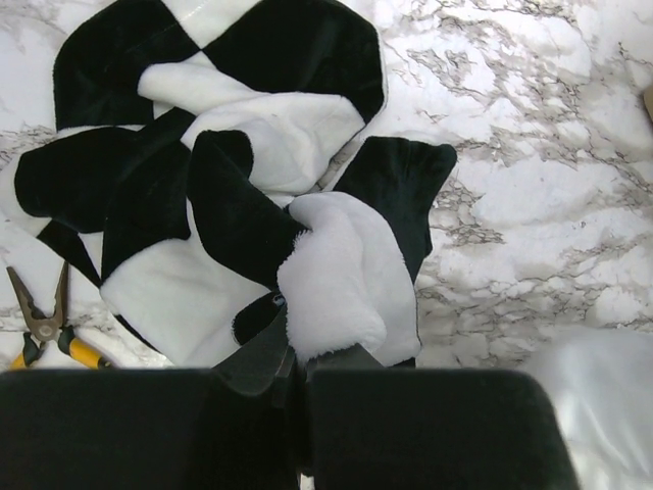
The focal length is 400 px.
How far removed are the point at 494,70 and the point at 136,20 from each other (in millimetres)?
342

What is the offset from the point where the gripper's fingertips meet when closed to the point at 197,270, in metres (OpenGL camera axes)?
(-0.090, 0.004, -0.142)

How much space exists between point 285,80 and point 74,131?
17.7 centimetres

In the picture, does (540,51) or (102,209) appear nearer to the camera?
(102,209)

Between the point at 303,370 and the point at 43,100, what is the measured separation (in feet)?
1.211

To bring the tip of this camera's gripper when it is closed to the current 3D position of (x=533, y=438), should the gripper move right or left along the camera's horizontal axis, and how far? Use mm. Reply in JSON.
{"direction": "right", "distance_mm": 22}

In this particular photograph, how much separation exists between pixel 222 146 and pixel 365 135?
0.563 ft

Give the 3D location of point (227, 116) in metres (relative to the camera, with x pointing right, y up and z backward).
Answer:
(-0.079, 0.102, -0.305)

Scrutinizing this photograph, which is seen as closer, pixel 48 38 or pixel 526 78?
pixel 48 38

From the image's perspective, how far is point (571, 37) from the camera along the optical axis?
0.432 meters

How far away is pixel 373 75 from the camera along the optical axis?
1.189ft

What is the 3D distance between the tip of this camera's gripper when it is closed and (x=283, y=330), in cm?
4.6

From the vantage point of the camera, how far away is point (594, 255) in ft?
1.499

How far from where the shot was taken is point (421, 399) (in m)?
0.032

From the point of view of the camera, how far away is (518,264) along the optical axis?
1.430 feet

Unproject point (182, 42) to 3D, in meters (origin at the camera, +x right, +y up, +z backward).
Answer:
(-0.126, 0.176, -0.337)

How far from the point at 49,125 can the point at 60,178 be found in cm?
7.3

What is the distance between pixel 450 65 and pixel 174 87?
0.875 ft

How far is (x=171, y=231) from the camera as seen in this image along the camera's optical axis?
0.293m

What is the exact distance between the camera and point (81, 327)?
34.5cm

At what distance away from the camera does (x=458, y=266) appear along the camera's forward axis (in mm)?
420

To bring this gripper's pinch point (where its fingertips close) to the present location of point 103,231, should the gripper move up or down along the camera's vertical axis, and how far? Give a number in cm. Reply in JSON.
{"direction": "up", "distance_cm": 3.3}

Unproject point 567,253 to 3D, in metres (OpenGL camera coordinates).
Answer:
(0.269, -0.004, -0.449)

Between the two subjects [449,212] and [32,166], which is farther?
[449,212]

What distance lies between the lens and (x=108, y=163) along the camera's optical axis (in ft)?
0.982
